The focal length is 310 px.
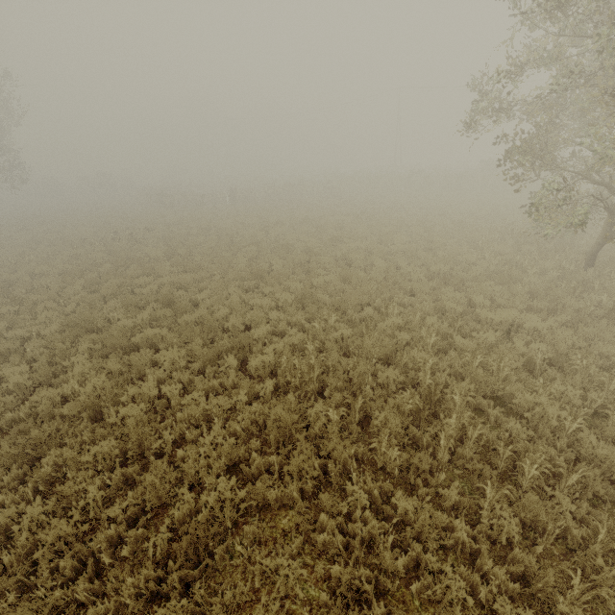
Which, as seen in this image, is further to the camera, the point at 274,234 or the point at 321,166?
the point at 321,166

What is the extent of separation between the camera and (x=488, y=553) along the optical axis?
3.84 meters

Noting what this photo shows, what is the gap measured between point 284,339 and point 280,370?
1.35 meters

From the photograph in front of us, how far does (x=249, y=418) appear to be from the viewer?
593 centimetres

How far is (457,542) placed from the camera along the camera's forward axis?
12.9 ft

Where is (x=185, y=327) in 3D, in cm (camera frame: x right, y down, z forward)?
(-353, 57, 894)

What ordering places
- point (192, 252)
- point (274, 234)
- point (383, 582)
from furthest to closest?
point (274, 234), point (192, 252), point (383, 582)

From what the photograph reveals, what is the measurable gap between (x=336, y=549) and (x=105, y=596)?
9.59 ft

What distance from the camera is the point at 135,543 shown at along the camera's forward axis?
4.23 metres

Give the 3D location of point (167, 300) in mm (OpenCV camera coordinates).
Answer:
(-4970, -256, 10930)

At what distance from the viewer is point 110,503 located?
191 inches

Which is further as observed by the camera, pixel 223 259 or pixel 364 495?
pixel 223 259

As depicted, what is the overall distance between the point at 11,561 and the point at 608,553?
7372 mm

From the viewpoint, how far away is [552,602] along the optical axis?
339cm

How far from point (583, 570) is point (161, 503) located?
18.7 feet

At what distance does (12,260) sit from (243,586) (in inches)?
771

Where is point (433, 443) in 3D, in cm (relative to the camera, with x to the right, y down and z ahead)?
(212, 228, 516)

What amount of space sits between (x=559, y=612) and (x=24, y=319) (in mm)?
14559

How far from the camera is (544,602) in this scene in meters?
3.49

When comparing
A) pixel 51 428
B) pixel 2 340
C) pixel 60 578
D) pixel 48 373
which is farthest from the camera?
pixel 2 340

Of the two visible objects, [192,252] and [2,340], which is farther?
[192,252]

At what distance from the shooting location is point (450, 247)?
14.2m

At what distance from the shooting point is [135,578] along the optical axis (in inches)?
144
